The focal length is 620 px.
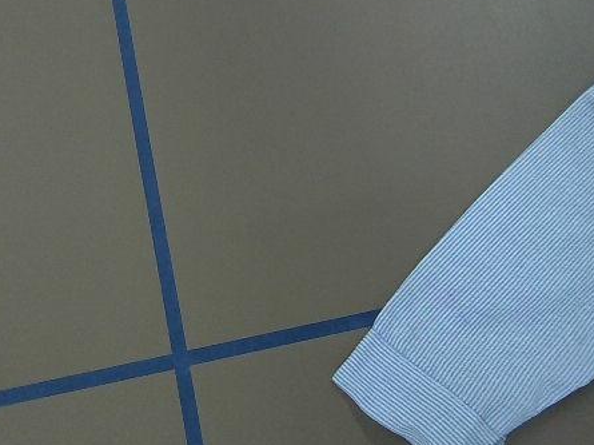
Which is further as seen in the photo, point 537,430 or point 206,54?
point 206,54

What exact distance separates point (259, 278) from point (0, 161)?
0.198m

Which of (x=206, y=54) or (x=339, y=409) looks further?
(x=206, y=54)

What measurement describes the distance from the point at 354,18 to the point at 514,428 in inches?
12.14

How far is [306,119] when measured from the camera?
451 millimetres

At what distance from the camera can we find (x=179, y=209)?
428 mm

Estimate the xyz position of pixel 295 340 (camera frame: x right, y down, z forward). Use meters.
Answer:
(-0.001, 0.078, 0.418)

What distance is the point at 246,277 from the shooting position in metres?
0.423

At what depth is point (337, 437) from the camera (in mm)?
409

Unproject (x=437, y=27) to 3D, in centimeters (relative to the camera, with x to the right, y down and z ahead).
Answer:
(10.7, -15.0, 47.7)

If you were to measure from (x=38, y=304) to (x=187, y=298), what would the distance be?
98mm

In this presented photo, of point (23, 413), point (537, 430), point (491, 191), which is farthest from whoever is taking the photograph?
point (491, 191)

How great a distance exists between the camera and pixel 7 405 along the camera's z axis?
0.391 metres

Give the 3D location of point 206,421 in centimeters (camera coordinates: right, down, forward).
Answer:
(-5.8, 12.8, 40.2)

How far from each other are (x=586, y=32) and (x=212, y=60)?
0.954ft

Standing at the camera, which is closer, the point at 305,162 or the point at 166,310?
the point at 166,310

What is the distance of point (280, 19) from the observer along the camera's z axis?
0.466m

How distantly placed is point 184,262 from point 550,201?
0.863 feet

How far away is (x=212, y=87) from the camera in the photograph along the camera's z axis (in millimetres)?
449

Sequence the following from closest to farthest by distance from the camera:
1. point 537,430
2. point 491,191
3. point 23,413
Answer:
point 23,413
point 537,430
point 491,191

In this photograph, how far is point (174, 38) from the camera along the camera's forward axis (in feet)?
1.490

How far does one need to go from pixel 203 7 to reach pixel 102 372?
0.894 ft

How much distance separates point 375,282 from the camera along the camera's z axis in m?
0.432
